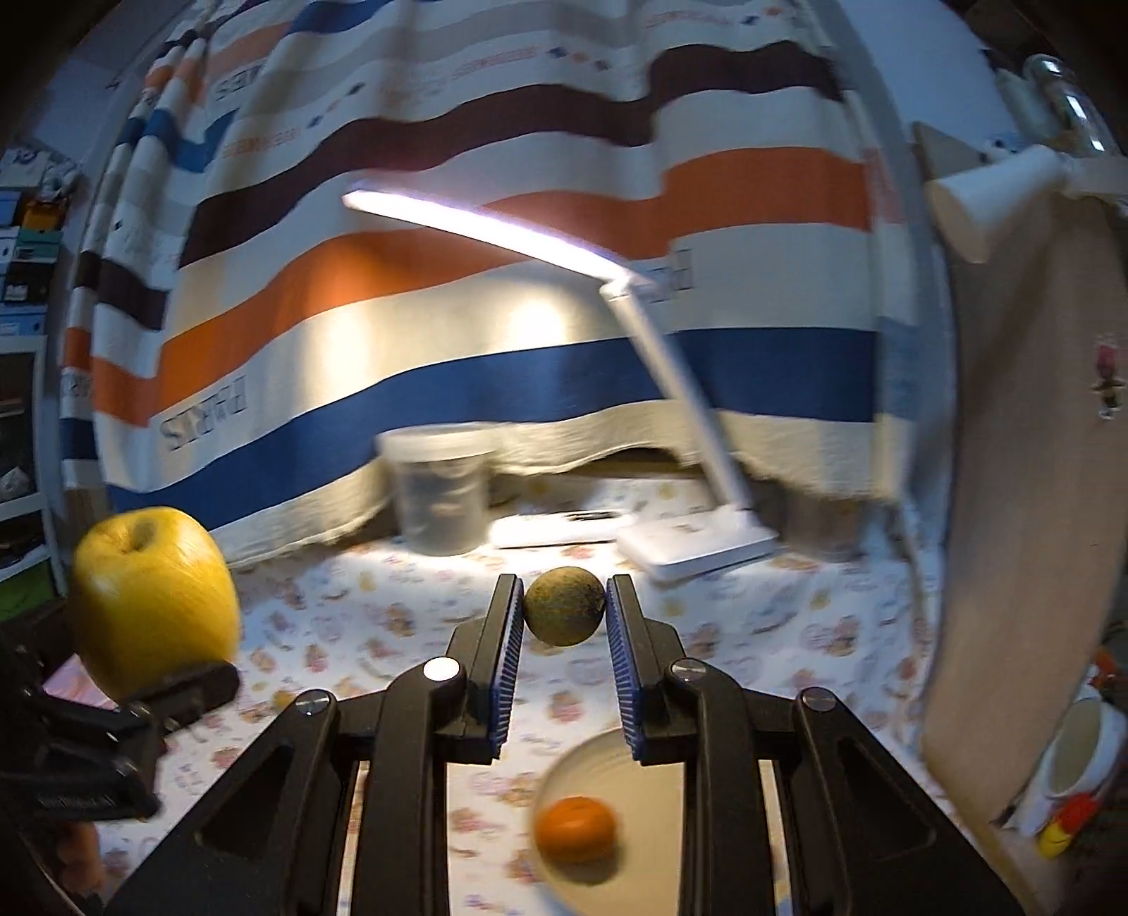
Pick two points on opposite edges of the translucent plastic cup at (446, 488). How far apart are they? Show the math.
True size ≈ 8.6 cm
Opposite edges: (393, 494), (488, 485)
Apparent size = √((488 - 393)² + (494 - 485)²) = 95 px
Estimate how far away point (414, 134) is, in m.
0.314
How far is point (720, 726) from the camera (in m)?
0.062
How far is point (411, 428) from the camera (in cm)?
39.0
